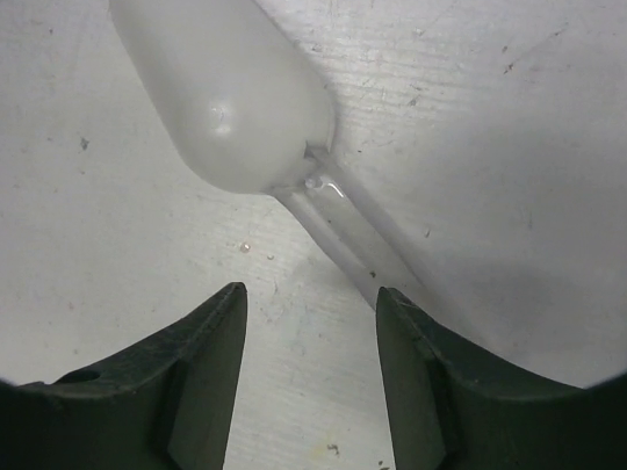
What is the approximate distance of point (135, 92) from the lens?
0.207 metres

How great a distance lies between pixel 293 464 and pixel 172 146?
0.541 feet

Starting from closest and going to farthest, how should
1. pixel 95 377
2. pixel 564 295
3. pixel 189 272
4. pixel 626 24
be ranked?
pixel 95 377, pixel 626 24, pixel 564 295, pixel 189 272

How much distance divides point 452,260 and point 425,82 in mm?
71

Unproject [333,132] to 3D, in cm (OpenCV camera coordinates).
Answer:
(0.8, -4.2, 18.7)

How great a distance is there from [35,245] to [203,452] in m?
0.196

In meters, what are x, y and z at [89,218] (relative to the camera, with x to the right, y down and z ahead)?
(-0.112, -0.008, 0.229)

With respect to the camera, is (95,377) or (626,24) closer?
(95,377)

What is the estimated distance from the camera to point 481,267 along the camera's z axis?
182 millimetres

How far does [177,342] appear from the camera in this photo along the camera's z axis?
0.307ft

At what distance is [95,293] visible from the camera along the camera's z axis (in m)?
0.237

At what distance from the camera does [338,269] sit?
0.199m

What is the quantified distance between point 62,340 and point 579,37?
280mm

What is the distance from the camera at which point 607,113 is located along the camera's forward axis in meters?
0.159

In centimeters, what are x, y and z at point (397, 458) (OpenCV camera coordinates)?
(2.1, 5.5, 11.2)

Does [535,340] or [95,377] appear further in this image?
[535,340]

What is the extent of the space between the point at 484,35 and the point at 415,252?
86 millimetres

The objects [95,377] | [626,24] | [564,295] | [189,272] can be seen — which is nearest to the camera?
[95,377]

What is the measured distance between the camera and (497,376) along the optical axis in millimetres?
76

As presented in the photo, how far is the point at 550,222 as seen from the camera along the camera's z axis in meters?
0.172

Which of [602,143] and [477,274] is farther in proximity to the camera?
[477,274]

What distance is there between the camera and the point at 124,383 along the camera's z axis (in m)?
0.070

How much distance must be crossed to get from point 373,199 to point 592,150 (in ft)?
0.270
